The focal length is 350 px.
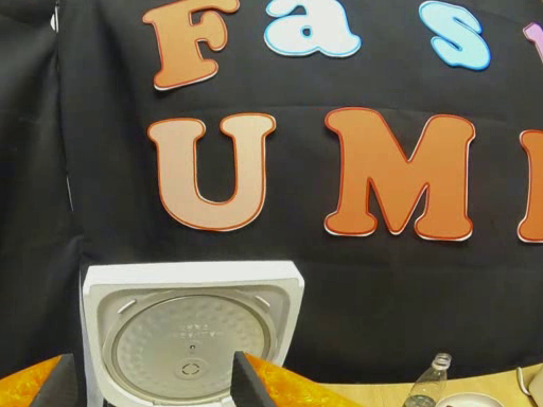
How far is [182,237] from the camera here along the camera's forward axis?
0.846 m

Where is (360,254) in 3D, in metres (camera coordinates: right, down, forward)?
(0.201, 0.122, 0.727)

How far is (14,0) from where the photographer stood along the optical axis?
64.3 centimetres

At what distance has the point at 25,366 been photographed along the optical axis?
60.9 cm

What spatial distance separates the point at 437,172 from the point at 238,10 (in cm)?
65.5

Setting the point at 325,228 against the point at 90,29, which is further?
the point at 90,29

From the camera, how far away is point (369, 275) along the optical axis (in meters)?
0.724

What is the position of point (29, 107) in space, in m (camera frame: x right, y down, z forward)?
(-0.638, -0.324, 0.722)

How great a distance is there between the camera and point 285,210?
76.4cm

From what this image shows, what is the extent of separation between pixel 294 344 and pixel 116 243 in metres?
0.603

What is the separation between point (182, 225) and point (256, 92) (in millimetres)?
420

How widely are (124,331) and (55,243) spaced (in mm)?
673

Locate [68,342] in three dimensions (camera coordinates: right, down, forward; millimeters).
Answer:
(-586, 489, 804)

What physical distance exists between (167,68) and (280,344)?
0.803 meters

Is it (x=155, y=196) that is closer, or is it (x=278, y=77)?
(x=278, y=77)

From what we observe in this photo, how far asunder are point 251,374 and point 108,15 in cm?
116.5

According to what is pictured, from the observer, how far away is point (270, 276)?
0.337 m

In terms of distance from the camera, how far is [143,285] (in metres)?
0.294

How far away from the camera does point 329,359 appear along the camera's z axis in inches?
29.38

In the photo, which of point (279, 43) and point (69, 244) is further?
point (69, 244)

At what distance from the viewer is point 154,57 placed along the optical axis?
32.57 inches
